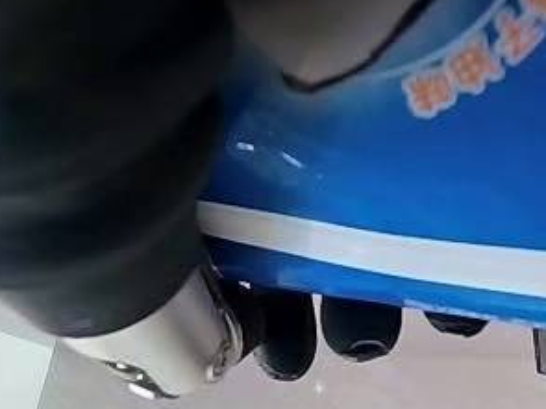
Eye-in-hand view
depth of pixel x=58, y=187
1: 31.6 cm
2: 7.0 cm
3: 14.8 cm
2: 7.0 cm
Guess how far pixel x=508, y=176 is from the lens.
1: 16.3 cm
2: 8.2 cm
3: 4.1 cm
2: 8.2 cm
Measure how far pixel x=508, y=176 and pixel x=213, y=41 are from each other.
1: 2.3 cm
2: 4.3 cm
2: 4.3 cm
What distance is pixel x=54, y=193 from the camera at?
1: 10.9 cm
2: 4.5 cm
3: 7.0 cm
3: 7.0 cm
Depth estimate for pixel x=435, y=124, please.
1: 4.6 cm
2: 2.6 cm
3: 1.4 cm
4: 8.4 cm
4: 8.4 cm
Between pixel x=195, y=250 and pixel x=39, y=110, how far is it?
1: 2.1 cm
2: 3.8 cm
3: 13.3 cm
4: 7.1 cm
2: 3.8 cm
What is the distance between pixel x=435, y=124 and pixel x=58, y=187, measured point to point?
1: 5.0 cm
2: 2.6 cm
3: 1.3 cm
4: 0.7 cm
1: 5.0 cm
